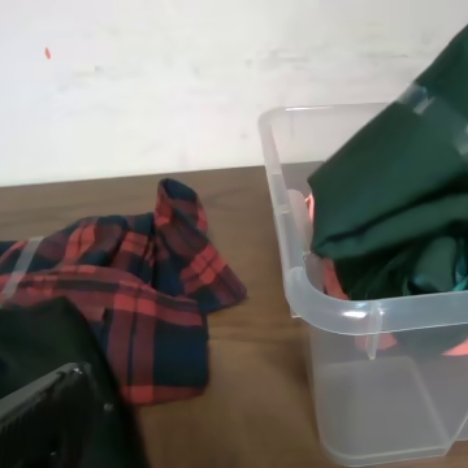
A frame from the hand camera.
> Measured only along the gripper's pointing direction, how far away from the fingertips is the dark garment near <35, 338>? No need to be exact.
Approximately 13 cm
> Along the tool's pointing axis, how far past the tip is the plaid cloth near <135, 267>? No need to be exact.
Approximately 22 cm
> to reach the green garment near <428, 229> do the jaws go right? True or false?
True
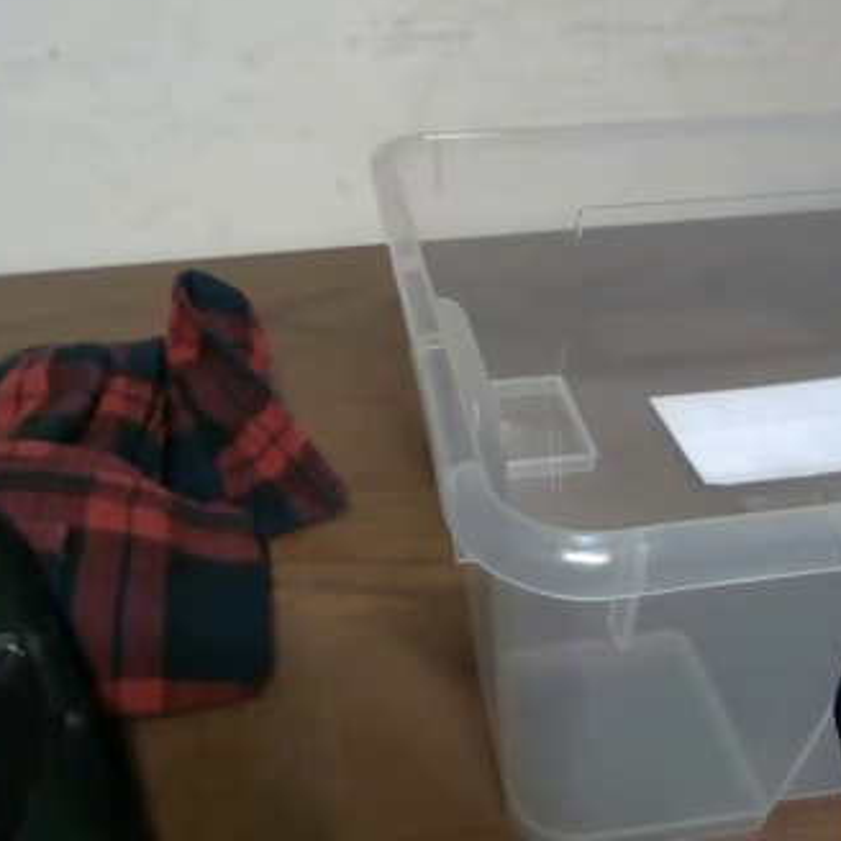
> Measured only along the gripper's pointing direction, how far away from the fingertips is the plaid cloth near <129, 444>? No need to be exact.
Approximately 22 cm
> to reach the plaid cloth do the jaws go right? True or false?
False
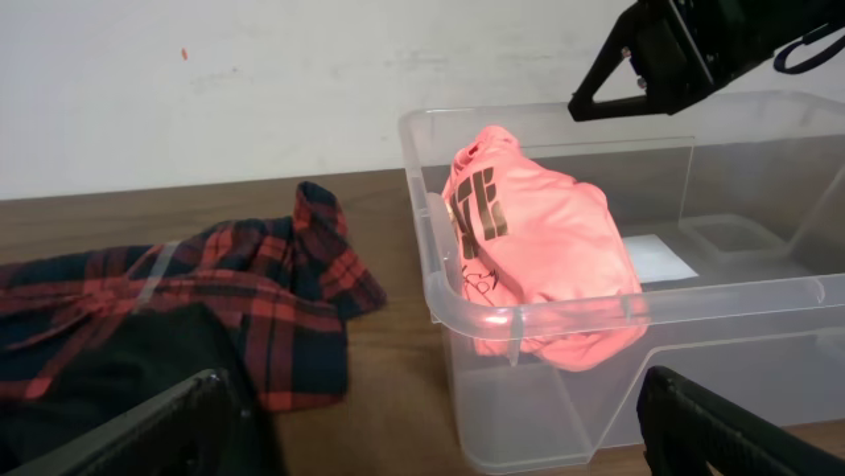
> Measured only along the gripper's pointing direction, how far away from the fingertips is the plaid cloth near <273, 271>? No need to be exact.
Approximately 22 cm
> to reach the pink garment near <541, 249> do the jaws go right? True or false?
True
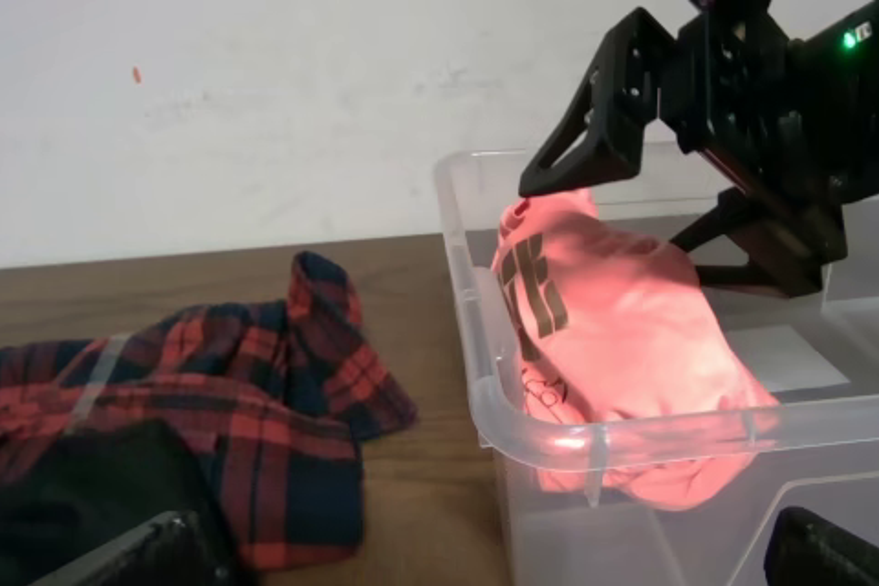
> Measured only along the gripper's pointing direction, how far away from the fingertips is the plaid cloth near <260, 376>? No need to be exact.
Approximately 22 cm
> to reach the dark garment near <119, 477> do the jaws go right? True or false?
False
